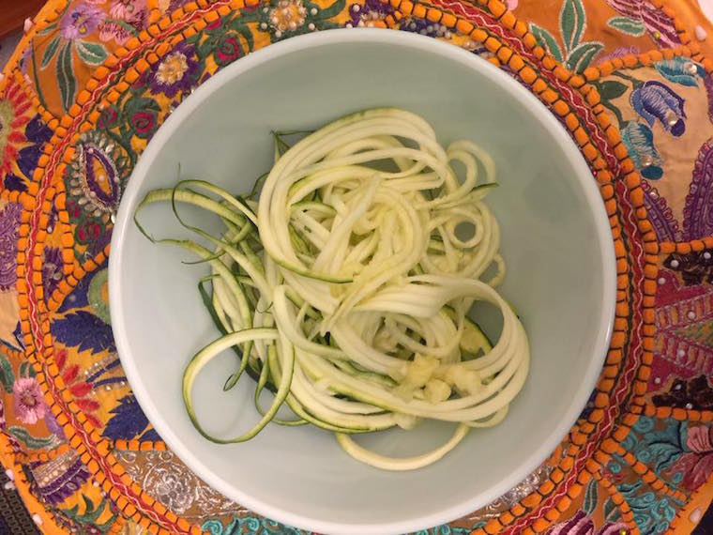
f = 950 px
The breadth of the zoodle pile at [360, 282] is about 14 centimetres.
